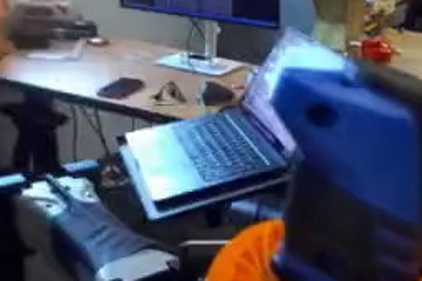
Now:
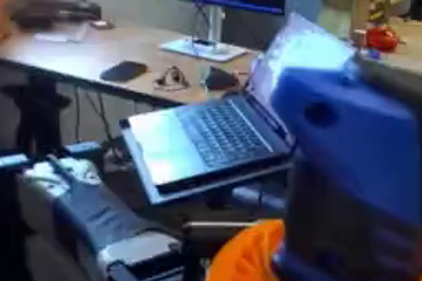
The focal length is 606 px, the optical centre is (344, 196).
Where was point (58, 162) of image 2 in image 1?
[56, 181]
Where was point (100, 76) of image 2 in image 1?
[96, 93]
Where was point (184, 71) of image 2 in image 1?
[180, 87]
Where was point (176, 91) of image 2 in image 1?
[172, 107]
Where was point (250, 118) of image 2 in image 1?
[247, 132]
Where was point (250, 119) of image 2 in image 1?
[247, 133]
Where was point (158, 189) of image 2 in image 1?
[155, 204]
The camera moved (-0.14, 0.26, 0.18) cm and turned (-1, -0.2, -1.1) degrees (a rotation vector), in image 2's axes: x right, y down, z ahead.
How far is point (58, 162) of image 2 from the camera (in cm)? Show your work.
Match in image 1: (56, 181)
Lens distortion: small
Corrected for the turn = (56, 181) rotated by (1, 0.2, 1.1) degrees = (59, 165)
Shift in y = 165 - 162 = 3 px, too small to triangulate
Estimated depth ≈ 53.2 cm
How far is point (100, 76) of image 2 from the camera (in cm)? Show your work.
Match in image 1: (96, 93)
Lens distortion: small
Corrected for the turn = (96, 93) rotated by (1, 0.2, 1.1) degrees = (100, 78)
Shift in y = 78 - 76 = 2 px, too small to triangulate
Estimated depth ≈ 167.0 cm
